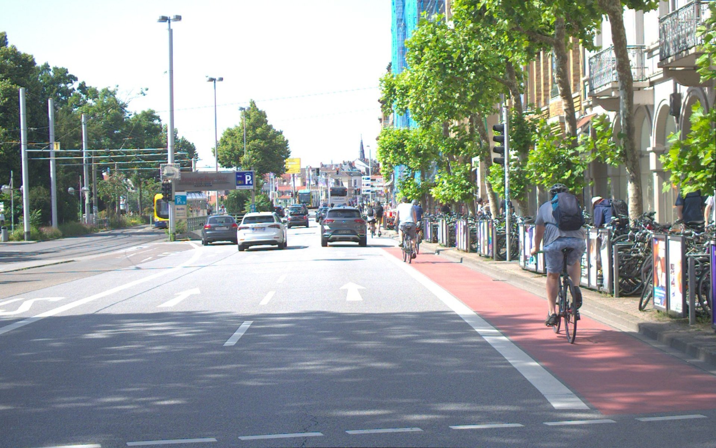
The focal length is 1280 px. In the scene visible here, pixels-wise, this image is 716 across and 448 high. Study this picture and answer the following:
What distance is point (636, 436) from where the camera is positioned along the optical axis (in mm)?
8377

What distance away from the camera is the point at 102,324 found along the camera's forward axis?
16.8 meters

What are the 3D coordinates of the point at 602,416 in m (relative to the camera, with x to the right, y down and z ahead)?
(1.76, 1.39, 9.13)

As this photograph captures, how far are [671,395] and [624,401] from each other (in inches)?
21.1

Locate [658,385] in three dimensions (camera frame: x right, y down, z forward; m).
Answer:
(2.50, 1.36, 10.57)

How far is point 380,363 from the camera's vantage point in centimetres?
1201

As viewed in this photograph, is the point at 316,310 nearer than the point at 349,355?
No

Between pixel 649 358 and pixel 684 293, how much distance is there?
284 centimetres

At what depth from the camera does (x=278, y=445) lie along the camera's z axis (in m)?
7.92

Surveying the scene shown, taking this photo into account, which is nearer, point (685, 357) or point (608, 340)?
point (685, 357)

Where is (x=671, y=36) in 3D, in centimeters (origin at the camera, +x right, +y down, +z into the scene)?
(816, -467, 3297)

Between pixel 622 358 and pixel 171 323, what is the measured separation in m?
6.58

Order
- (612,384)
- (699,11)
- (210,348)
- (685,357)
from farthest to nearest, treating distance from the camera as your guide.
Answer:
(699,11), (210,348), (685,357), (612,384)

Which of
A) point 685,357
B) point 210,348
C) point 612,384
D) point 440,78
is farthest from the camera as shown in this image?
point 440,78

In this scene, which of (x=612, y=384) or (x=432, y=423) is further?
(x=612, y=384)

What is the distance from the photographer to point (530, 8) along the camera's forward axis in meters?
23.2

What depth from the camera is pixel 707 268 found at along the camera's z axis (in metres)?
14.6

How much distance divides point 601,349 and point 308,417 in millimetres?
5081

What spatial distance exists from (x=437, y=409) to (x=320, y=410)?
2.79 ft

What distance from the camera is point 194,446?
7.95 meters

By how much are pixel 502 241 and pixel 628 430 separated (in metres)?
24.0

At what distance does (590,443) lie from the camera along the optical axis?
8049 mm

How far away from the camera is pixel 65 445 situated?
8.01m
